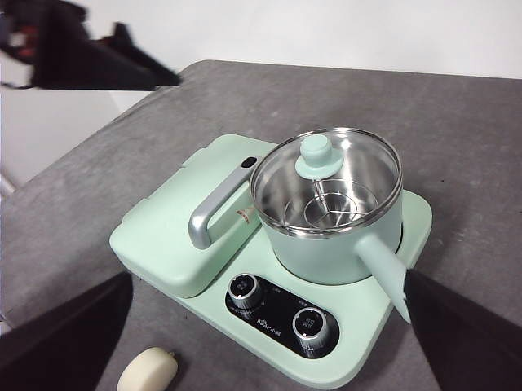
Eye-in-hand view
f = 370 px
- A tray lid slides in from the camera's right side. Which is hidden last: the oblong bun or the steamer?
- the oblong bun
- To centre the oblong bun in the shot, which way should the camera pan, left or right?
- left
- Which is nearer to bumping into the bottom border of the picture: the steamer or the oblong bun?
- the oblong bun
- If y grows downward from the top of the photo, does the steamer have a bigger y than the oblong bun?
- no
